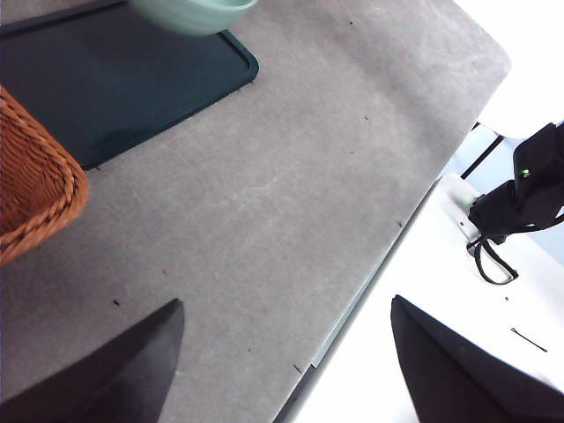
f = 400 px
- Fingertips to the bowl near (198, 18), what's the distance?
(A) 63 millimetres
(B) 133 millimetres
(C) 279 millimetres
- C
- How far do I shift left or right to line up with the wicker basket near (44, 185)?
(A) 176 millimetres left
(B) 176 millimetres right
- A
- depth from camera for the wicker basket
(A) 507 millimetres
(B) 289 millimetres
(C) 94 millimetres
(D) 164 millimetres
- B
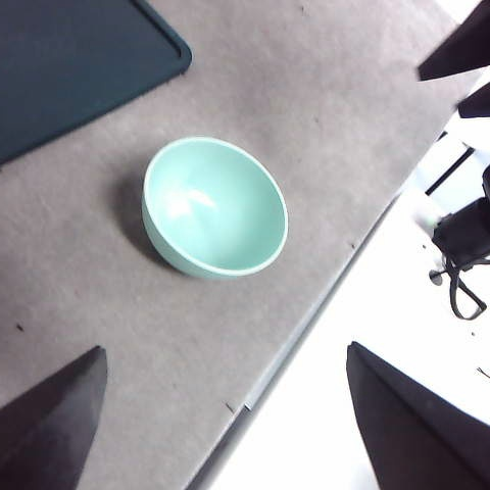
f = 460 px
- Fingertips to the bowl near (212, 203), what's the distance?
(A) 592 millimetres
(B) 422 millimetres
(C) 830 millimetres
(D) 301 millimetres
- D
